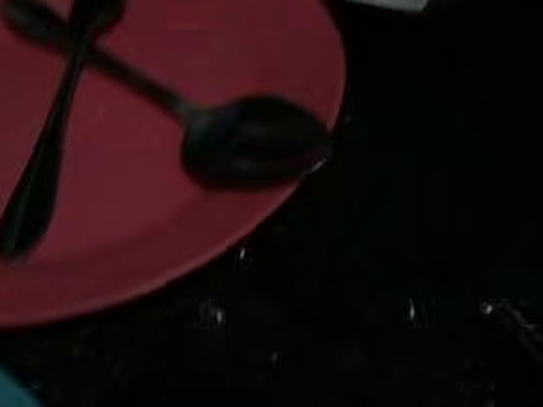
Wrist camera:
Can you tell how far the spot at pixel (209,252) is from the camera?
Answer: 23.2 cm
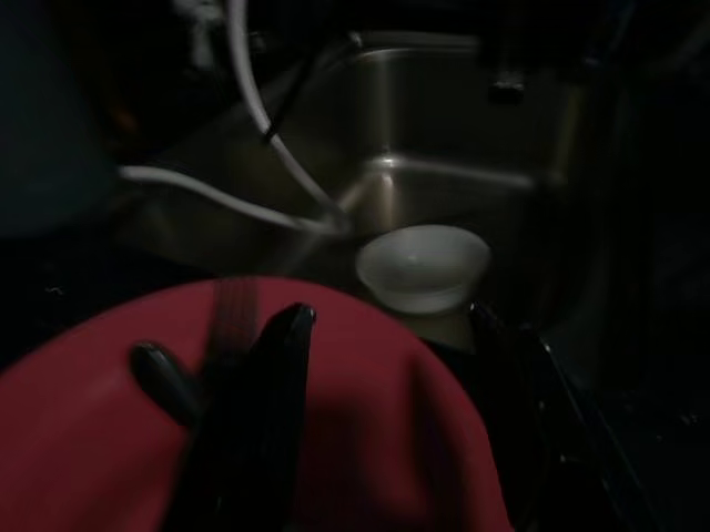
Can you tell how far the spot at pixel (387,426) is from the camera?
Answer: 15.2 cm
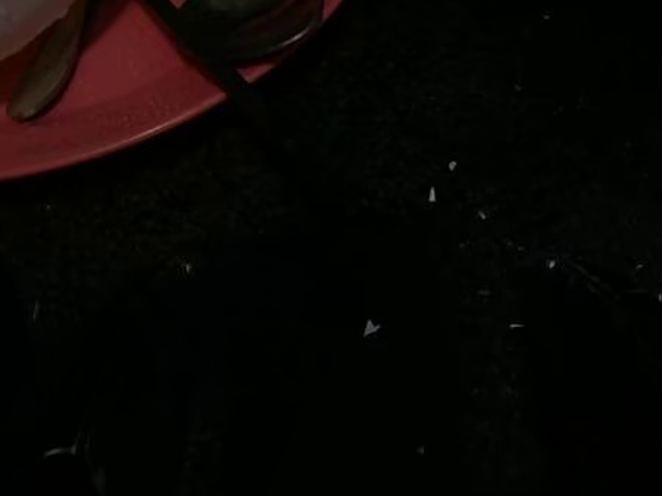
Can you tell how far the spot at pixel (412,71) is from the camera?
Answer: 16.4 cm
